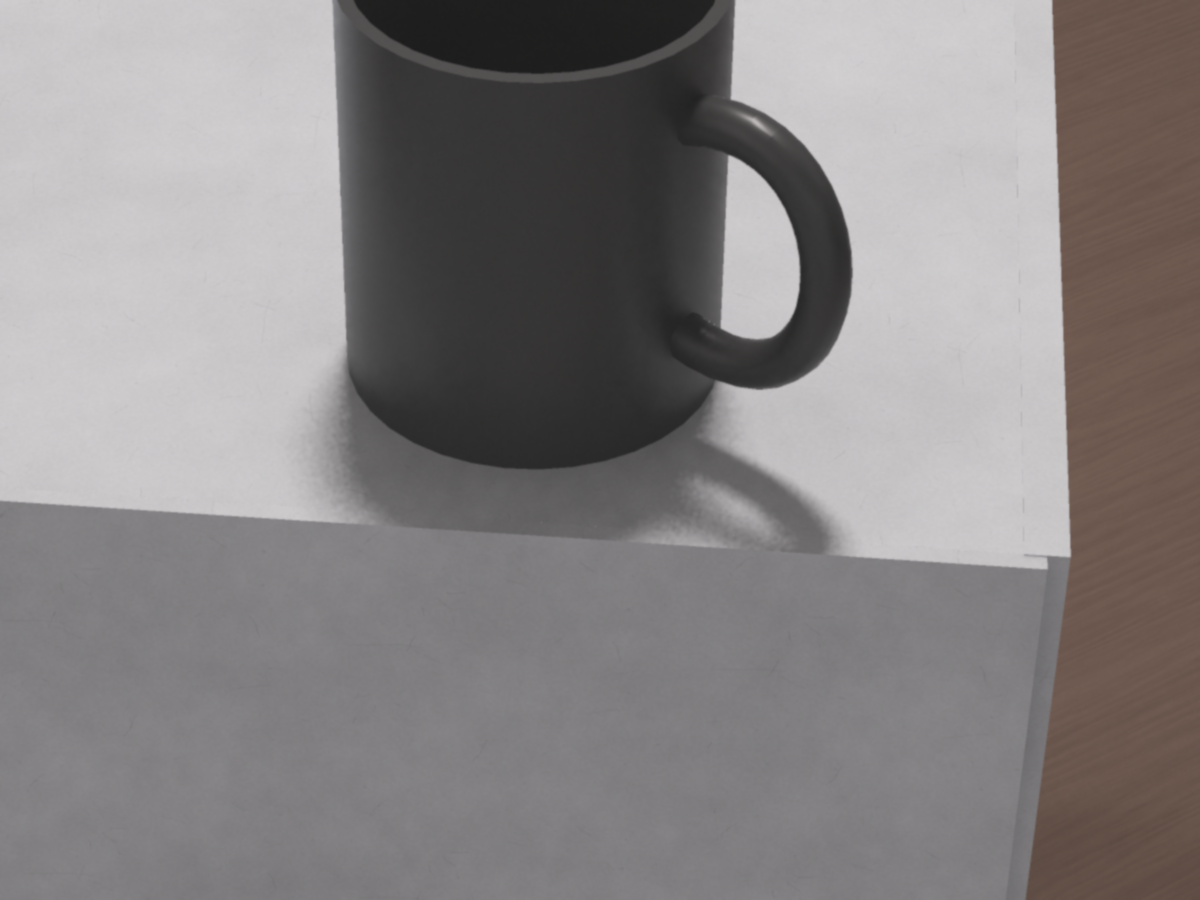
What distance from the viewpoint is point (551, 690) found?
68.8 centimetres

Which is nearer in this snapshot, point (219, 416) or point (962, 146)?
point (219, 416)

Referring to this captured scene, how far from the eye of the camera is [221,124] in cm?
77.3

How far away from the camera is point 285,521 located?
2.184ft

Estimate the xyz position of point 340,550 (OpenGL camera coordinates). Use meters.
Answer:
(-0.051, -0.020, -0.669)

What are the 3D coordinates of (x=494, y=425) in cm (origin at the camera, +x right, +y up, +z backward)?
(-2.1, 0.5, -67.2)

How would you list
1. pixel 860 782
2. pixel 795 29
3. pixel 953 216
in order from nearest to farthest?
pixel 860 782 → pixel 953 216 → pixel 795 29

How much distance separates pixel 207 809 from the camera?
2.354 feet

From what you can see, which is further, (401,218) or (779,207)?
(779,207)

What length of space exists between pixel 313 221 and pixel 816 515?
0.14 metres

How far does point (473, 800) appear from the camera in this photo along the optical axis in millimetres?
709

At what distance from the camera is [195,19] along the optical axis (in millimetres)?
807

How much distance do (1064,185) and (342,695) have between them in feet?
2.89

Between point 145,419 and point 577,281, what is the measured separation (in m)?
0.10

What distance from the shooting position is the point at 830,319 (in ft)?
2.11

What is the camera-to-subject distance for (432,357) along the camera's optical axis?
0.67m

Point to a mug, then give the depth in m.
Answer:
(558, 223), 0.641 m

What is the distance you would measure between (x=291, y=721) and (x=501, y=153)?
13.7cm
